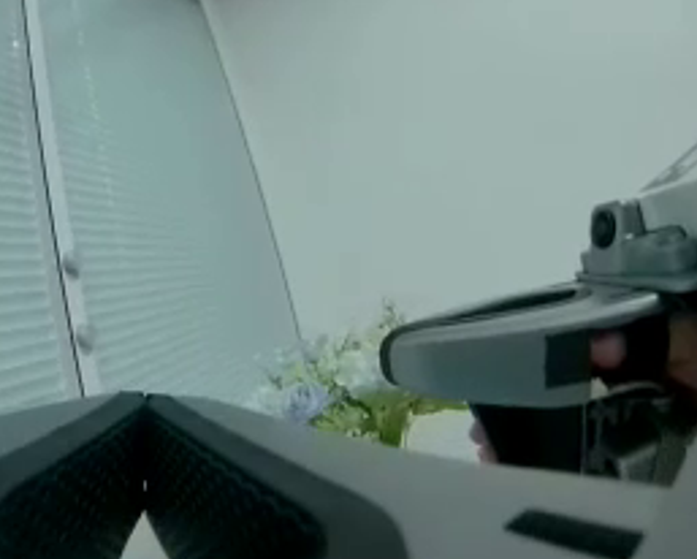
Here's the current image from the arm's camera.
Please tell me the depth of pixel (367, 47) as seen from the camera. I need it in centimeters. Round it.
146 centimeters
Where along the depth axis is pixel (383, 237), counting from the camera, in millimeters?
1427 millimeters
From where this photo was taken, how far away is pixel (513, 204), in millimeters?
1400 millimeters
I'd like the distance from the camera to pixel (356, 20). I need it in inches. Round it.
58 inches
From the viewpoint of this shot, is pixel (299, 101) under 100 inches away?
Yes
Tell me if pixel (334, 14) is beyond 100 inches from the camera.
No
